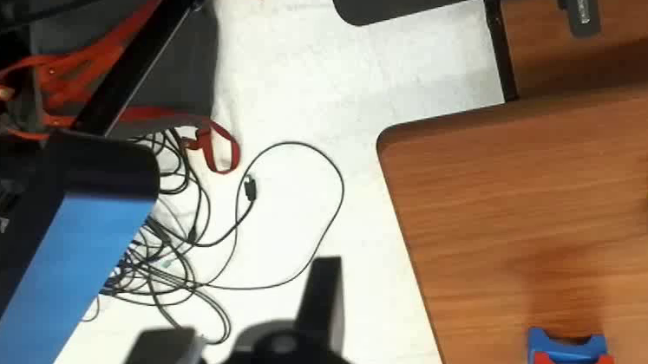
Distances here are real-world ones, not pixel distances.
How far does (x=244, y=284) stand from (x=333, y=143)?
504mm

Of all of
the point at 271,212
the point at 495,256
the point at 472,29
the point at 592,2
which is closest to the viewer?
the point at 592,2

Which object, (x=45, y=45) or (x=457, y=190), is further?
(x=45, y=45)

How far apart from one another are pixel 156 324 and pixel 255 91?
0.82 m

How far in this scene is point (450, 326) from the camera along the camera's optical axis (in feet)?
1.79

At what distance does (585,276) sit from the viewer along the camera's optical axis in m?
0.48

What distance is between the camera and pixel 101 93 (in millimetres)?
357

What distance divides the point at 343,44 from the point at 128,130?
44.0 centimetres

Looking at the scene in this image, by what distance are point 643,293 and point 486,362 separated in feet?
0.50

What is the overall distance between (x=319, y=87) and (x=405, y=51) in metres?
0.20

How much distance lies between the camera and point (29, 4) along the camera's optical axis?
1111 millimetres

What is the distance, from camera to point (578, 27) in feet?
1.24

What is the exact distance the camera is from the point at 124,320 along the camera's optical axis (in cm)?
188.2

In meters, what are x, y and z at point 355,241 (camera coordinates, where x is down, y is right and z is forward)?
(0.141, 0.075, 1.505)

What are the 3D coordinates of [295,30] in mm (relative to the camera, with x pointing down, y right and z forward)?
(-299, -53, 1293)

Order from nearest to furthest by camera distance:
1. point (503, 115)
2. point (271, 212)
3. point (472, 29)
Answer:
1. point (503, 115)
2. point (472, 29)
3. point (271, 212)

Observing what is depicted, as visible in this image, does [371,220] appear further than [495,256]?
Yes

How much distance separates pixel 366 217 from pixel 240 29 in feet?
1.59

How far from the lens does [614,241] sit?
46.3 cm

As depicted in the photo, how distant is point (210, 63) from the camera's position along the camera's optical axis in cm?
134.4

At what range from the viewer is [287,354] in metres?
0.11

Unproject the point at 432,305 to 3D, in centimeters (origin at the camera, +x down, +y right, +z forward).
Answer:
(10.7, 9.4, 54.0)

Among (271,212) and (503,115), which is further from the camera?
(271,212)
